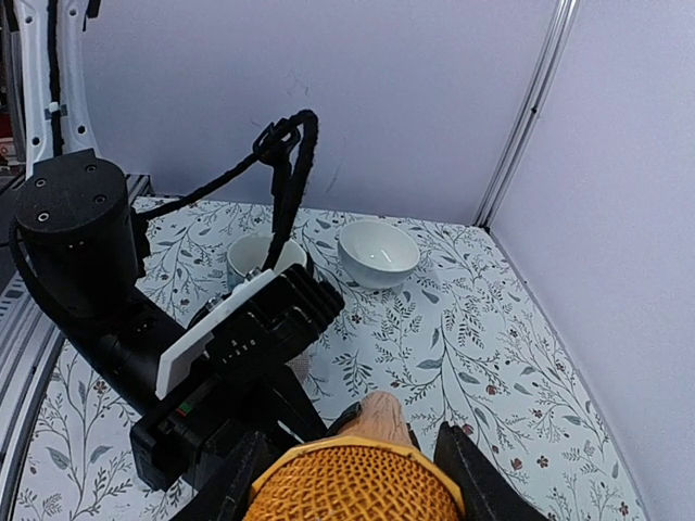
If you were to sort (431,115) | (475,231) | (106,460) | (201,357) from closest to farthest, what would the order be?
(201,357)
(106,460)
(431,115)
(475,231)

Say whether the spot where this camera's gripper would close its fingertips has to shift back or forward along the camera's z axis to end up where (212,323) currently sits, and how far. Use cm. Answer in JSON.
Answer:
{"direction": "forward", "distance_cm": 2.2}

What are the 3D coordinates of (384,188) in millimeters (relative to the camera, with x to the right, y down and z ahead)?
(74, -143, 752)

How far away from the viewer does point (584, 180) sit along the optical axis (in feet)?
1.717

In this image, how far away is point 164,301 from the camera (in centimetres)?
42.6

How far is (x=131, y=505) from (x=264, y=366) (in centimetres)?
27.3

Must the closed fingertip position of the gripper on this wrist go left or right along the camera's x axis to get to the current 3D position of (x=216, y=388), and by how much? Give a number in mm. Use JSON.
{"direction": "left", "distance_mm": 62}

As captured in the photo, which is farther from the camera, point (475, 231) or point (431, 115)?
point (475, 231)

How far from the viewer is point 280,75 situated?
580 mm

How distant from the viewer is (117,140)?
60.1cm

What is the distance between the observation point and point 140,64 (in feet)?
1.710

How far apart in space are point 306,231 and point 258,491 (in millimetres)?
537

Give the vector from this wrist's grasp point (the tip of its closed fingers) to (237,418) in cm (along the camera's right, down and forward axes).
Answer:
(-5.3, 2.2, 6.2)

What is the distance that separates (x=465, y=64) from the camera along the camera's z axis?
59.5cm

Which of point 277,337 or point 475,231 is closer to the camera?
point 277,337

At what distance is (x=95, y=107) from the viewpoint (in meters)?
0.550

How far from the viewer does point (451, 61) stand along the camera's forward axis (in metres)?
0.591

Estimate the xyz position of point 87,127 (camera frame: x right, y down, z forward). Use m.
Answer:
(-0.182, -0.090, 0.202)

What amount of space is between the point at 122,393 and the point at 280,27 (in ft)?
1.904

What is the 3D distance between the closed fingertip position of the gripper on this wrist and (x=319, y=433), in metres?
0.086

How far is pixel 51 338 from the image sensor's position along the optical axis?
33.7 cm

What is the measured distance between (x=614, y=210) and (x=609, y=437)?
0.332 m

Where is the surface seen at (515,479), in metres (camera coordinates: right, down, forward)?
(0.180, 0.240, 0.325)

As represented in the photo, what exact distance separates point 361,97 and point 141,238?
50.7cm

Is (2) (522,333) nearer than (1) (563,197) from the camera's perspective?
Yes

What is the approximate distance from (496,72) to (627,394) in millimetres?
599

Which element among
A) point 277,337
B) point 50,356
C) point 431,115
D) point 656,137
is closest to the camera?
point 277,337
